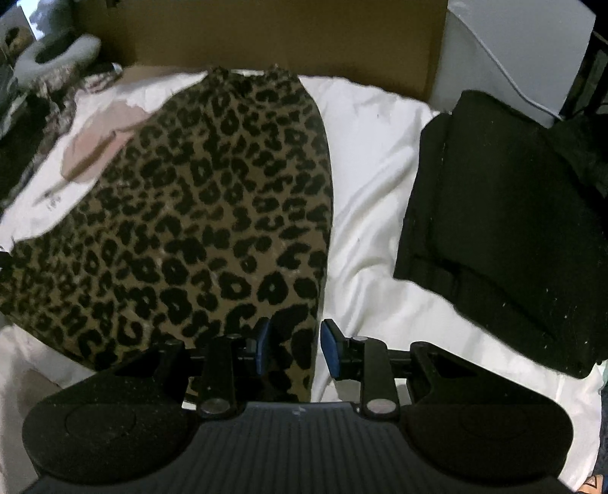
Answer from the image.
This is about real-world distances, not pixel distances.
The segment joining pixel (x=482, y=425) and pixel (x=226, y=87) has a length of 344 mm.
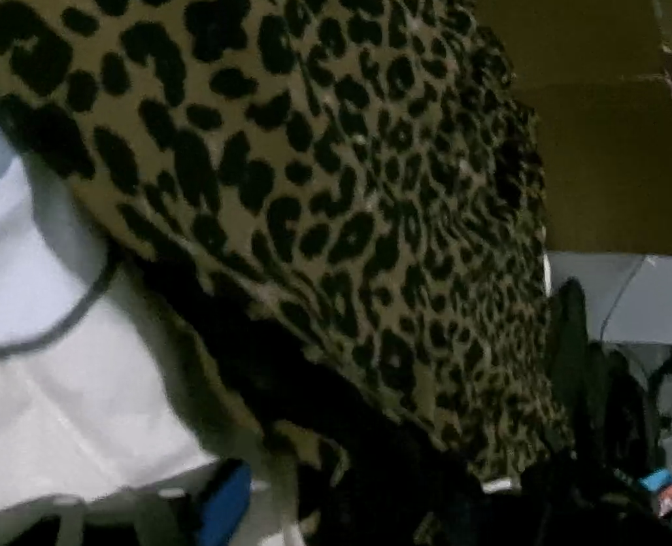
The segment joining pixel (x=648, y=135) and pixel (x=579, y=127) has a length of 81 mm.
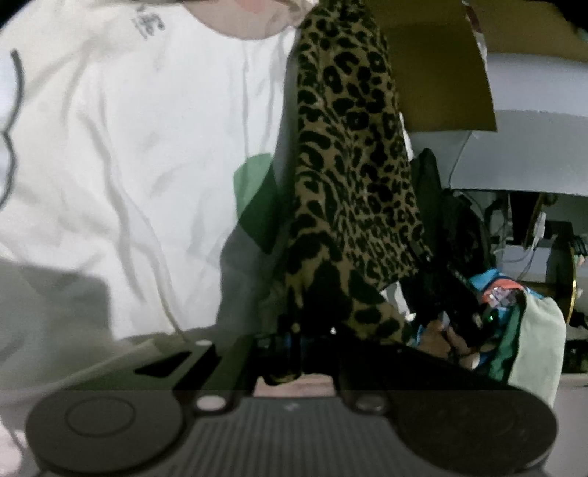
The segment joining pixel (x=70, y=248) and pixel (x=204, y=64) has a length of 149 mm.
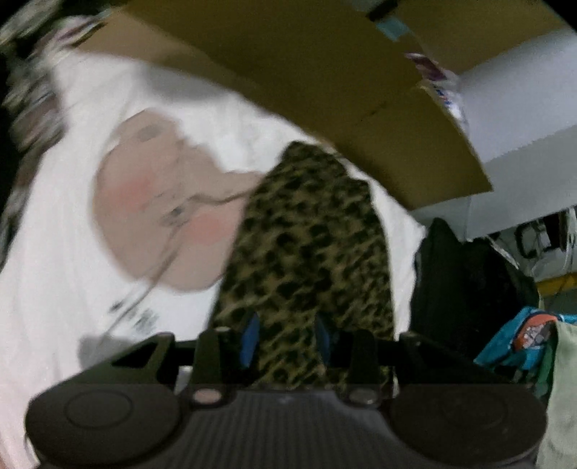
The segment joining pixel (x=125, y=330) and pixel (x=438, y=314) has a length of 494 mm.
